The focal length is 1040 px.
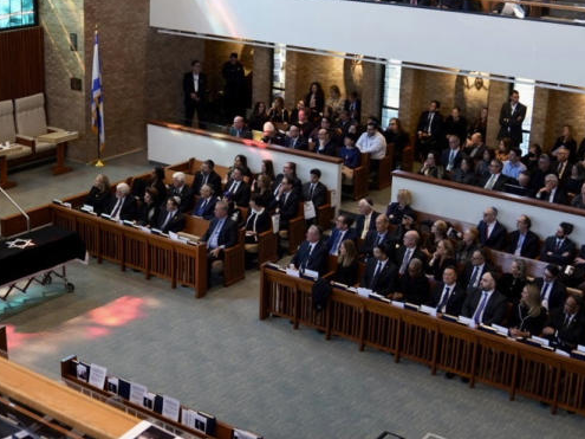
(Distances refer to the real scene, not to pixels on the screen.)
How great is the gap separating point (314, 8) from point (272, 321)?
19.7 feet

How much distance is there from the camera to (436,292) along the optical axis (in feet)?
36.4

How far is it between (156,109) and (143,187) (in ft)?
14.9

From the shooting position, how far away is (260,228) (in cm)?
1324

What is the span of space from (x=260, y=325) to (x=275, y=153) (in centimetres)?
422

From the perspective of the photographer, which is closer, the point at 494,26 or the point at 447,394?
the point at 447,394

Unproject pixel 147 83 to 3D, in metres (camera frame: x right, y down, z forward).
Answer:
(-2.51, -2.35, 17.85)

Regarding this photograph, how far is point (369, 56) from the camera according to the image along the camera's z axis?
15.4 m

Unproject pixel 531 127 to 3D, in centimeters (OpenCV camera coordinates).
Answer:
(370, -144, 1651)

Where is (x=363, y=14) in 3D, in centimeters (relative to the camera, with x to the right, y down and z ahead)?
(103, -300, 1531)

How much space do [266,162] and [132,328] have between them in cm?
404

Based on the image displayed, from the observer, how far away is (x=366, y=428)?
9484 millimetres

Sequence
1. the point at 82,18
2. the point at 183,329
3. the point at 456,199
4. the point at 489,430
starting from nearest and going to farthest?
the point at 489,430
the point at 183,329
the point at 456,199
the point at 82,18

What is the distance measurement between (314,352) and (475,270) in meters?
1.89

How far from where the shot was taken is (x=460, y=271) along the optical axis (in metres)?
11.2

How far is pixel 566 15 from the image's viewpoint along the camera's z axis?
13.6 meters

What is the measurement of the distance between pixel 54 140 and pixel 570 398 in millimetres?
9434

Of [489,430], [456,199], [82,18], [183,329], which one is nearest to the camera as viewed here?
[489,430]

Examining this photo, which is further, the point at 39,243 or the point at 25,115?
the point at 25,115

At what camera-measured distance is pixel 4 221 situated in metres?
12.8

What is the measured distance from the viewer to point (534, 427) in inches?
381

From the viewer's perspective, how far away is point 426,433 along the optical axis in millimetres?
9456

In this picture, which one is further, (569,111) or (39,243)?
(569,111)
